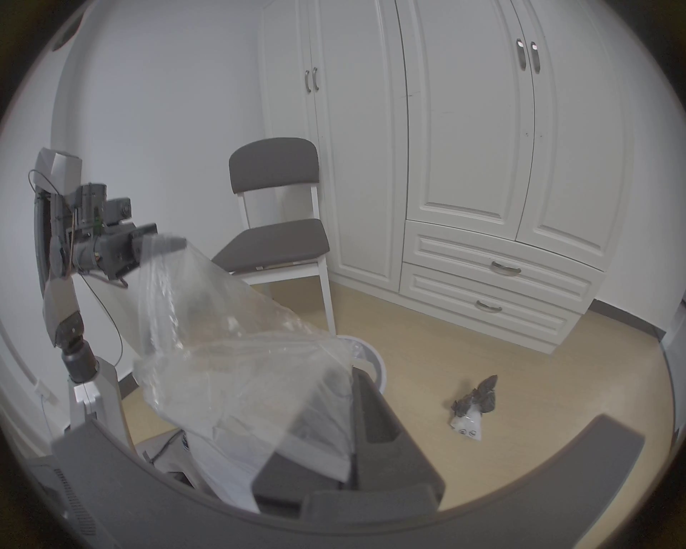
Between the surface at 450,388 and the surface at 237,169, the nearer to the camera turns out to be the surface at 450,388.
Between the surface at 354,116 and the surface at 483,179, the one closer to the camera is the surface at 483,179.
The 3D distance between the surface at 483,179 and the surface at 298,222 comes to 70.6 cm.
In this image, the depth of the surface at 494,325 is roughly 64.3 cm.
Taking depth into account, the surface at 237,169 and the surface at 494,325 are 127.6 cm apart.
From the viewpoint of this photo, the surface at 432,255 is 68.1 cm away.
The vector from the surface at 450,388 to the surface at 354,116 has a length of 105.0 cm.
